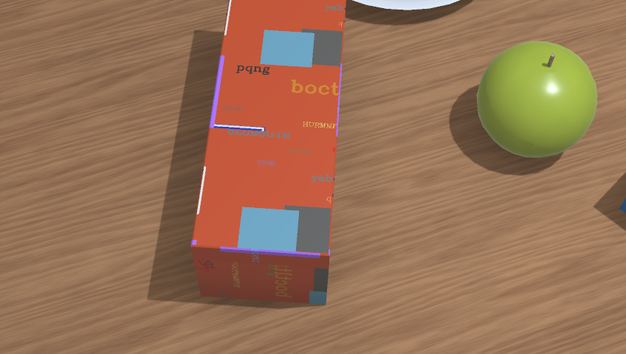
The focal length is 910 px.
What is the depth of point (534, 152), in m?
0.563
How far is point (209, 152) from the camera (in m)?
0.515
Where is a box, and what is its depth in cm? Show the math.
Pixel: (272, 153)
Opposite edges: (207, 143), (336, 152)
Size in the image = √((336 - 207)² + (152 - 143)²) = 129 px
True size ≈ 7.3 cm
Depth = focal length × true size / size in the image = 910 × 7.3 / 129 = 51.5 cm
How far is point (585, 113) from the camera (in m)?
0.551
